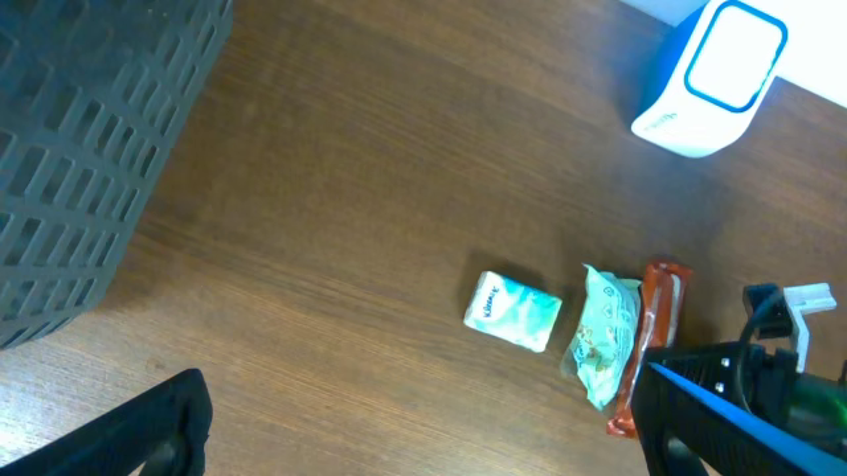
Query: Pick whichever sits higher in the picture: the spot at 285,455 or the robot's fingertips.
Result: the robot's fingertips
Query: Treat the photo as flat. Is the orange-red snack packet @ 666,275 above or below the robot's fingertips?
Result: above
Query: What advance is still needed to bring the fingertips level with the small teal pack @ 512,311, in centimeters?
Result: 24.6cm
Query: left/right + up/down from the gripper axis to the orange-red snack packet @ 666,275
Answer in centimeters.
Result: 23.9cm to the right; 14.6cm down
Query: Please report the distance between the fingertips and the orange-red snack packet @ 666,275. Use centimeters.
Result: 40.6cm
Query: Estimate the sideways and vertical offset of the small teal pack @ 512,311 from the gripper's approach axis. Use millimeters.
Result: 79mm to the right; 155mm down
